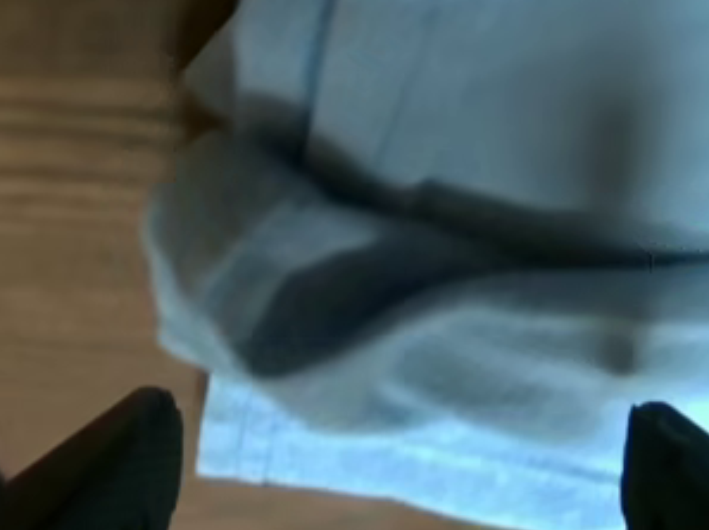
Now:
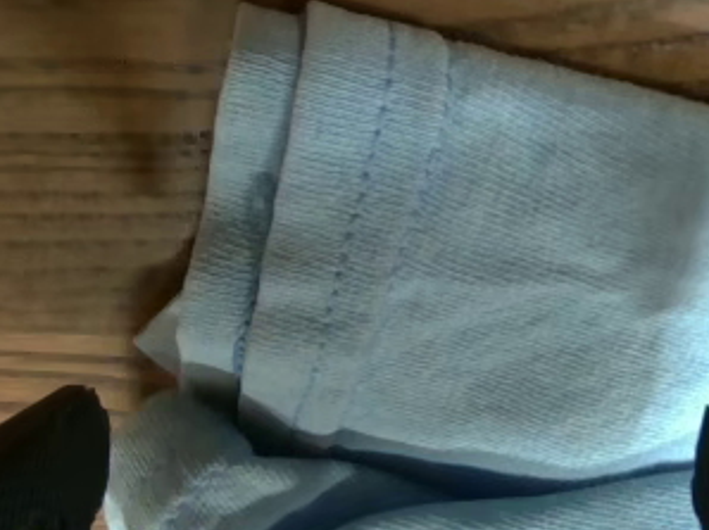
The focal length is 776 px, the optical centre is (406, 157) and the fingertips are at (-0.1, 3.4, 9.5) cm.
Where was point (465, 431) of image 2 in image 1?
[576, 186]
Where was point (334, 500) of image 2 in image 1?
[414, 262]
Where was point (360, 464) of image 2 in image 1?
[443, 225]
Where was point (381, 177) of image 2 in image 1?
out of view
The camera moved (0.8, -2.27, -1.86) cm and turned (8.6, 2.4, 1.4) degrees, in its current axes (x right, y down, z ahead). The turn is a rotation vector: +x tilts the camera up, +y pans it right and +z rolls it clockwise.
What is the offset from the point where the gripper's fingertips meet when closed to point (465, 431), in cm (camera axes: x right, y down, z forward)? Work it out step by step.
Match in image 1: (576, 186)
Lens distortion: small
Corrected for the turn = (576, 186) rotated by (-8.6, -2.4, -1.4) degrees = (547, 300)
Shift in y = 300 - 431 = -131 px
Pixels from centre = 300 - 157 = 143 px
Depth = (focal length × move down - pixels from centre × move ahead) / shift = (776 × (-2.27) - 143 × (-1.86)) / (-131) = (-1761.52 - (-265.98)) / (-131) = -1495.54 / (-131) = 11.4 cm
Right of the camera = (x - centre x) × depth / focal length = (465 - 406) × 11.4 / 776 = 0.9 cm
Down from the camera = (y - centre y) × depth / focal length = (431 - 157) × 11.4 / 776 = 4.0 cm
Offset = (right, down, depth) - fingertips = (0.9, 4.0, 11.4) - (-0.1, 3.4, 9.5) = (1.0, 0.6, 1.9) cm
Would the fingertips close on that exact spot? maybe
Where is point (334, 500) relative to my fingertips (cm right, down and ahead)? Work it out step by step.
Match in image 1: (414, 262)
Lens distortion: small
Corrected for the turn = (414, 262) rotated by (-8.6, -2.4, -1.4) degrees = (385, 384)
Shift in y = 384 - 500 = -116 px
Pixels from centre = 384 - 157 = 227 px
Depth = (focal length × move down - pixels from centre × move ahead) / shift = (776 × (-2.27) - 227 × (-1.86)) / (-116) = (-1761.52 - (-422.22)) / (-116) = -1339.3 / (-116) = 11.5 cm
Right of the camera = (x - centre x) × depth / focal length = (334 - 406) × 11.5 / 776 = -1.1 cm
Down from the camera = (y - centre y) × depth / focal length = (500 - 157) × 11.5 / 776 = 5.1 cm
Offset = (right, down, depth) - fingertips = (-1.1, 5.1, 11.5) - (-0.1, 3.4, 9.5) = (-1.0, 1.7, 2.0) cm
Would the fingertips close on that exact spot? no
